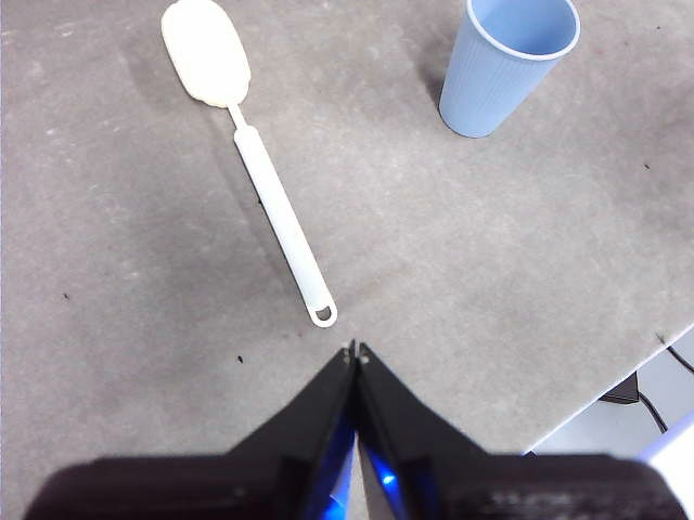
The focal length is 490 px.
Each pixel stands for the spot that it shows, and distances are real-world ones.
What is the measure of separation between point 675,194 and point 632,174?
0.135 feet

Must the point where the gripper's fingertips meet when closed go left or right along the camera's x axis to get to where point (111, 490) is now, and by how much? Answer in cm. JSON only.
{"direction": "left", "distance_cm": 2.6}

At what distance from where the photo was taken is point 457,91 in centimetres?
39.0

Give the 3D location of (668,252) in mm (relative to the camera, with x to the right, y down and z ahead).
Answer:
(264, -7, 417)

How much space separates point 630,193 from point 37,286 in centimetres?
47.3

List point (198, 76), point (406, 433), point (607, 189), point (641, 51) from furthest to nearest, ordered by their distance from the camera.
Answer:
point (641, 51) > point (607, 189) > point (198, 76) > point (406, 433)

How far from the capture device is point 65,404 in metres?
0.31

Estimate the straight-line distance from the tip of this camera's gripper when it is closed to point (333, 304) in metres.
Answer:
0.22

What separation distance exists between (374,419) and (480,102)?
345mm

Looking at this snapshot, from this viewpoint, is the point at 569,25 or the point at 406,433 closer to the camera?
the point at 406,433

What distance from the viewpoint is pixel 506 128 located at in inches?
17.47

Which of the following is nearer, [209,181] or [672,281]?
[209,181]

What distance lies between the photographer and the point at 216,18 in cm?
38.2

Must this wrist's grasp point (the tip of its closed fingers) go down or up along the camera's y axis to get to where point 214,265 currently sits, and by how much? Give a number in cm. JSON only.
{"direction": "up", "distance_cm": 2.3}

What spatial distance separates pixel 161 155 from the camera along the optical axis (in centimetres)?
38.4

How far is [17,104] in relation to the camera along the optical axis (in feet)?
1.26

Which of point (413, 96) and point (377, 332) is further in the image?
point (413, 96)

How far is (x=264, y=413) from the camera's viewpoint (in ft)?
1.06

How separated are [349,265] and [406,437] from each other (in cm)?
28.9

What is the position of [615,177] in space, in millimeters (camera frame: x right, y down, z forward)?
(231, -75, 440)

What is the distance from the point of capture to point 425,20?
482 millimetres

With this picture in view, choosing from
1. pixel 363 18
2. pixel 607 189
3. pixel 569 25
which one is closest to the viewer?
pixel 569 25

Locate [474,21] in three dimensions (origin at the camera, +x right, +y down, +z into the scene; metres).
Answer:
(0.081, -0.164, 0.337)

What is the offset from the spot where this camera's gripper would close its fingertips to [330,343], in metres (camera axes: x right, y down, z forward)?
(-0.018, 0.032, 0.214)

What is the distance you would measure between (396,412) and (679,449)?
36.9 centimetres

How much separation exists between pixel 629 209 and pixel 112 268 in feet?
1.37

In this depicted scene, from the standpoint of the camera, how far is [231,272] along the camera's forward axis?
1.167ft
